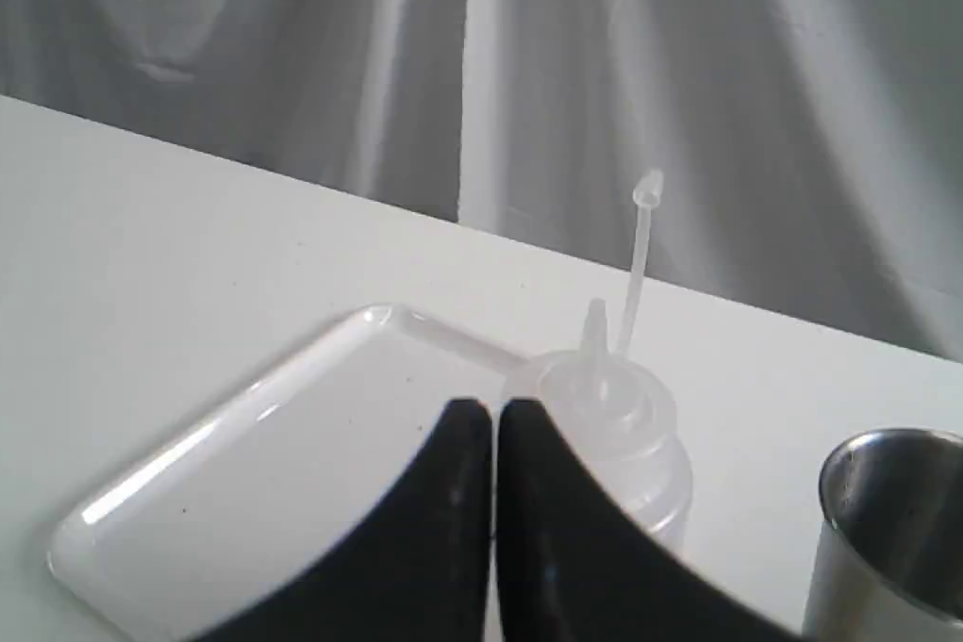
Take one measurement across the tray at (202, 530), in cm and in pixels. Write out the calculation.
True size ≈ 27.2 cm
Edges: (91, 606), (474, 338)
Size in pixels = √((474 - 91)² + (606 - 338)²) = 467 px
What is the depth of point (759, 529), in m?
0.448
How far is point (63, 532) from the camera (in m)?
0.403
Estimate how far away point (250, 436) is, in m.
0.471
